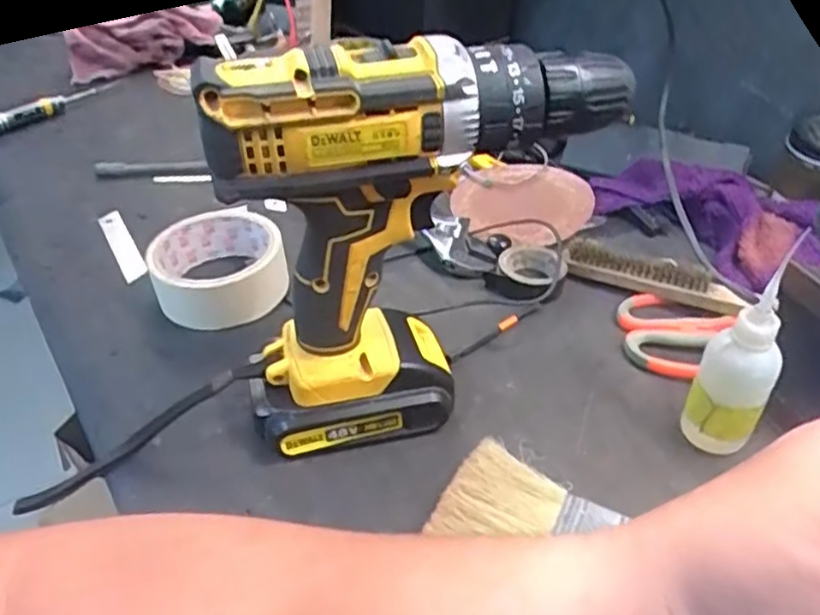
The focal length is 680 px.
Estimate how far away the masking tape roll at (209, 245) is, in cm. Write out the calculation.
Edge pixels: (146, 268), (287, 268)
True size ≈ 9.8 cm
Apparent size = 287 − 146 = 141 px
Depth = focal length × true size ÷ apparent size = 680 × 9.8 ÷ 141 = 47.3 cm
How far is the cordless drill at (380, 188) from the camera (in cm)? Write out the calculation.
Edge pixels: (192, 91), (635, 91)
True size ≈ 22.4 cm
Apparent size = 635 − 192 = 443 px
Depth = focal length × true size ÷ apparent size = 680 × 22.4 ÷ 443 = 34.4 cm
